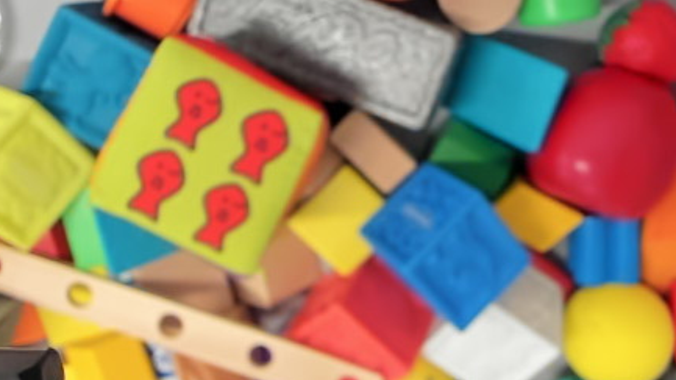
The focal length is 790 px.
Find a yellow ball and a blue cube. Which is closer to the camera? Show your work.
Yellow ball: at (619, 335), depth ≈ 43.0 cm
Blue cube: at (439, 233), depth ≈ 37.3 cm
Comparison: 37.3 < 43.0
Closer: blue cube
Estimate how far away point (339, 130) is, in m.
0.408
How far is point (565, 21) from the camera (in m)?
0.398
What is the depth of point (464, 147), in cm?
41.6
